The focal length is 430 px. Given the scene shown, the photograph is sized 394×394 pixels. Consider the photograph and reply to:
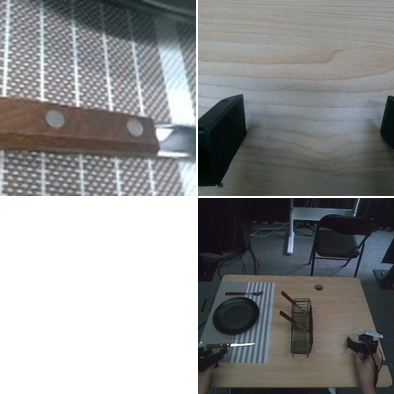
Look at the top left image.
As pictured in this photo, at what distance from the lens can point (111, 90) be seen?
0.526ft

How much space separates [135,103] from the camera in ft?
0.529

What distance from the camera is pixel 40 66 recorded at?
0.501 ft

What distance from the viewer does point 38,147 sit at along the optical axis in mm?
129

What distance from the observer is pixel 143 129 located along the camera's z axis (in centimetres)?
14.2

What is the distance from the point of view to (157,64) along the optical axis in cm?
17.8

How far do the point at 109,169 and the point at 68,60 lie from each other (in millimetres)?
44

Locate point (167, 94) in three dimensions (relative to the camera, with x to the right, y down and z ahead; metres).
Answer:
(0.027, -0.001, 0.171)

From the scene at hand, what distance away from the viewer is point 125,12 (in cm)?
18.8

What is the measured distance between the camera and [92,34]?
17.2 centimetres

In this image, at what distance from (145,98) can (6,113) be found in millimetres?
61

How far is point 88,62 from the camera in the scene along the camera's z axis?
163 mm

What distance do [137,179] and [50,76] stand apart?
0.047 metres

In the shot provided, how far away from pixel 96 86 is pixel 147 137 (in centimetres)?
3.0

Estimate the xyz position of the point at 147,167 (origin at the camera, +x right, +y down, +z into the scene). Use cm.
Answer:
(1.7, 2.4, 14.7)

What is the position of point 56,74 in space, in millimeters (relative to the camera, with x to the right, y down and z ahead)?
(-15, -8, 154)

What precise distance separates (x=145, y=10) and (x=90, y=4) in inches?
1.30
